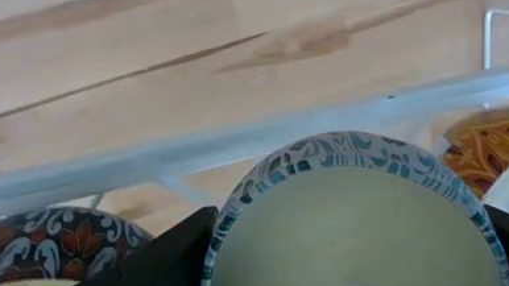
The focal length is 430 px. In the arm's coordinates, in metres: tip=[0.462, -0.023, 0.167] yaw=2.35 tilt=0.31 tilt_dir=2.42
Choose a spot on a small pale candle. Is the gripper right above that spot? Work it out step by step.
Small pale candle: pixel (356, 282)
Where the gripper would land: (355, 232)
Gap right in the picture ≈ -0.010 m
Gap up in the picture ≈ 0.003 m
Picture right, in the arm's axes = (cos(yaw), sin(yaw)) = (cos(2.35), sin(2.35)) = (-0.703, 0.711)
Picture up, in the arm's axes = (-sin(yaw), cos(yaw)) = (-0.711, -0.703)
Move = gap right * picture right + gap up * picture up = -0.010 * (-0.703, 0.711) + 0.003 * (-0.711, -0.703) = (0.005, -0.009) m
Target = tip + move = (0.462, -0.023) + (0.005, -0.009) = (0.467, -0.032) m
Length of the move = sqrt(0.005^2 + (-0.009)^2) = 0.010 m
Lined up (within 0.02 m)? 0.010 < 0.02, so yes
